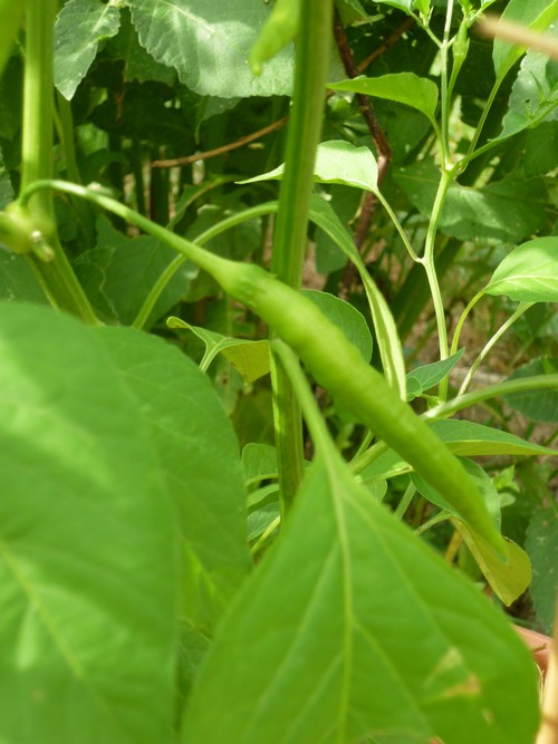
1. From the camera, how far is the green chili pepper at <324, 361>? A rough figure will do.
216 millimetres.
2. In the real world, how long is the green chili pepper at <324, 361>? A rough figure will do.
104 millimetres.
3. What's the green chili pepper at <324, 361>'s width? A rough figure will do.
9 millimetres.
